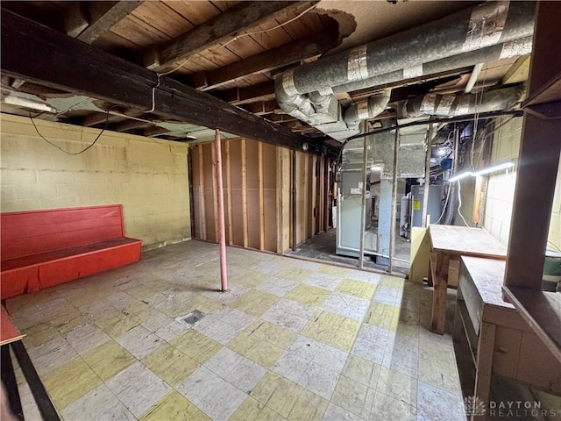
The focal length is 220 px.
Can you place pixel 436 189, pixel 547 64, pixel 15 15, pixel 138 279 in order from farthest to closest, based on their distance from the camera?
pixel 436 189
pixel 138 279
pixel 15 15
pixel 547 64

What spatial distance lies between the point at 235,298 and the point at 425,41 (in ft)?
9.40

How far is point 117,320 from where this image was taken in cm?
230

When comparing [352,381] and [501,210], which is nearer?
[352,381]

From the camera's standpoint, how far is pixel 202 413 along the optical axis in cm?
137

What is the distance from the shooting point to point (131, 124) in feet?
11.9

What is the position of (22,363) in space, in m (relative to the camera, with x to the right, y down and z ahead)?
(-2.03, 1.20, 1.73)

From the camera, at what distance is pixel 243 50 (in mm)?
1710

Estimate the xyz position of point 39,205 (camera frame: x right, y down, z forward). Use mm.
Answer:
(-3674, -74, 3361)

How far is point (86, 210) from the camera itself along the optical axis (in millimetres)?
3791

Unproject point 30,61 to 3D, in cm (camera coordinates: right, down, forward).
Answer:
(-140, -83, 123)

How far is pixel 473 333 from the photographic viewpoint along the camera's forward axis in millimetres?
1694

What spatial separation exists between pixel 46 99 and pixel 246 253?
3530 mm

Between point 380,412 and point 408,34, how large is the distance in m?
2.25

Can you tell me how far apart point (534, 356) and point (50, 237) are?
5343 millimetres

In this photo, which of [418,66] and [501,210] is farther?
[501,210]

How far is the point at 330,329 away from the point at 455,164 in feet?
11.5

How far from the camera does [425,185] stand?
120 inches

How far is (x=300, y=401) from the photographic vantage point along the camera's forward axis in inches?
56.5

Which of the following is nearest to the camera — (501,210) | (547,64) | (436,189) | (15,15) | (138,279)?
(547,64)

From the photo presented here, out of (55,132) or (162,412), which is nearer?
(162,412)

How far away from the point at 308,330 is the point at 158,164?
4.59m

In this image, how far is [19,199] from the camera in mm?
3174
